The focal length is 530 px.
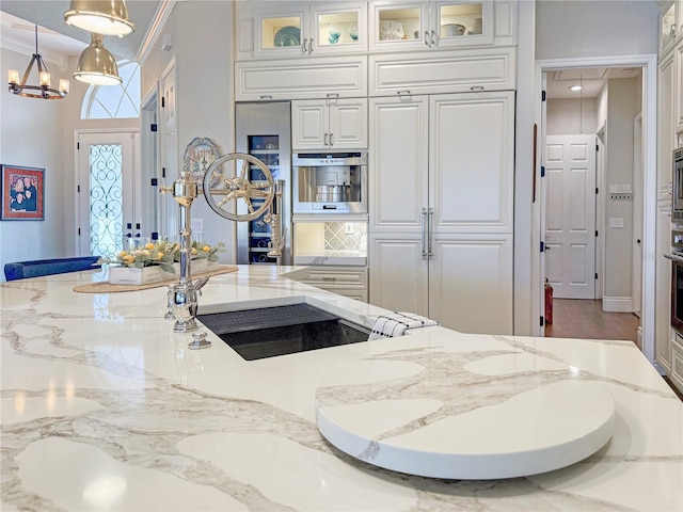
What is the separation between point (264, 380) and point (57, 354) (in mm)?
536

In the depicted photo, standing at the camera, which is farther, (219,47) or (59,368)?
(219,47)

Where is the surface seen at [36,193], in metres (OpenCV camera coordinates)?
(-4.00, -0.82, 6.94)

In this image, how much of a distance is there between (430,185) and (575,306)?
12.4 feet

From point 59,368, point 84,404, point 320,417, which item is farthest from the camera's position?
point 59,368

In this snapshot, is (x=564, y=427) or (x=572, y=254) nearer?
(x=564, y=427)

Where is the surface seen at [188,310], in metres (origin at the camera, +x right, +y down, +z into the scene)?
(-0.40, 0.15, 1.40)

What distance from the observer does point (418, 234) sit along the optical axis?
13.1 feet

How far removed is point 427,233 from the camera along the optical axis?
13.0 ft

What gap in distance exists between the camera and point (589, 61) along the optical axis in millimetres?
4090

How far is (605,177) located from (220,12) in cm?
502

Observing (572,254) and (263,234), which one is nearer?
(263,234)

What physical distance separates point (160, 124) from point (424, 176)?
9.13 feet

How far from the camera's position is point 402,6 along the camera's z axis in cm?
395

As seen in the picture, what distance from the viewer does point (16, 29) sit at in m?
6.30

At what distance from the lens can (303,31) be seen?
4.10 meters

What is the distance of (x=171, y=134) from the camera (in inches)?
187

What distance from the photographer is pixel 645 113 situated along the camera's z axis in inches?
160

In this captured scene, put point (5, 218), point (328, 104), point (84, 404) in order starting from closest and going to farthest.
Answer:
point (84, 404), point (328, 104), point (5, 218)

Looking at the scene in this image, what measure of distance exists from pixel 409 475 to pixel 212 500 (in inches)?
9.1

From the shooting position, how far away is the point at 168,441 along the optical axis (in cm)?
73

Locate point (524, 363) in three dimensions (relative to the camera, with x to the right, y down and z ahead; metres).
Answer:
(0.34, 0.20, 0.97)

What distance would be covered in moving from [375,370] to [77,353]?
2.37ft
